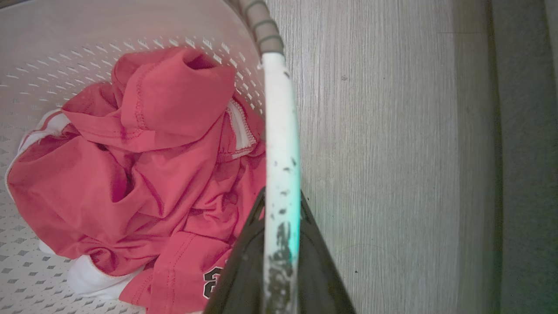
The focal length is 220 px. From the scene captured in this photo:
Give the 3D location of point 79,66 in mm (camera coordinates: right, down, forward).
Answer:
(-151, -69, 159)

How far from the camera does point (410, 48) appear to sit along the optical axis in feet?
0.73

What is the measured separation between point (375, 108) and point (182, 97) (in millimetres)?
184

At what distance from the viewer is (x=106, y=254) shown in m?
0.17

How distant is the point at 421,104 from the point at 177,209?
0.25 m

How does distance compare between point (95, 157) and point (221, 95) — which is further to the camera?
point (95, 157)

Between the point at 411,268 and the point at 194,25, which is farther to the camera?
the point at 411,268

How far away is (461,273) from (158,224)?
293 millimetres

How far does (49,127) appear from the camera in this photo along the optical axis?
191 mm

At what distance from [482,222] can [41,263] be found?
0.41 metres

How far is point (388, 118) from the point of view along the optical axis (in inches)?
8.66

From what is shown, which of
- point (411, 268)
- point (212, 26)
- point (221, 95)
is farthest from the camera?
point (411, 268)

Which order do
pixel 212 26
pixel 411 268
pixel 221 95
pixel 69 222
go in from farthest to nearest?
pixel 411 268
pixel 69 222
pixel 221 95
pixel 212 26

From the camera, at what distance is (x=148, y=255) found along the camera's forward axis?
175mm

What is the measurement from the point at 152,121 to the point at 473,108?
0.949 feet

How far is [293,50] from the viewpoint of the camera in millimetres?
239

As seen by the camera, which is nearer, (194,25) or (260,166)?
(194,25)

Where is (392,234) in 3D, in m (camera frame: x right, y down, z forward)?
(0.114, 0.078, 0.213)

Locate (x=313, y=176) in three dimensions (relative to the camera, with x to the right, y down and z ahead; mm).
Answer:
(37, 21, 225)

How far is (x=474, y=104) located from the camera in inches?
8.43

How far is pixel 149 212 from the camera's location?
165 mm

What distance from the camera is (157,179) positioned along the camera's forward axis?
165 millimetres

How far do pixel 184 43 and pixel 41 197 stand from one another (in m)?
0.18
